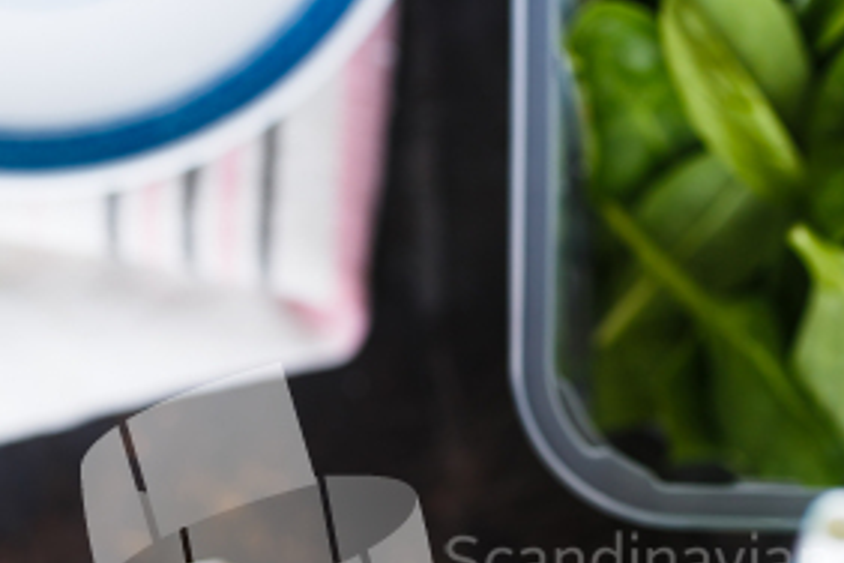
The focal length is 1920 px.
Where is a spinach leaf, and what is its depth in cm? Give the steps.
Pixel: (659, 324)
Endpoints: (644, 423), (719, 163)
Apparent span = sqrt((719 - 644)^2 + (423 - 163)^2) = 271 px
Physical span ≈ 3.9 cm
Depth = focal length * physical span / apparent span = 1920 * 3.9 / 271 = 27.6 cm
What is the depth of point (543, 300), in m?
0.28
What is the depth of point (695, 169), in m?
0.27
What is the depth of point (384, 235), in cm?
32.5
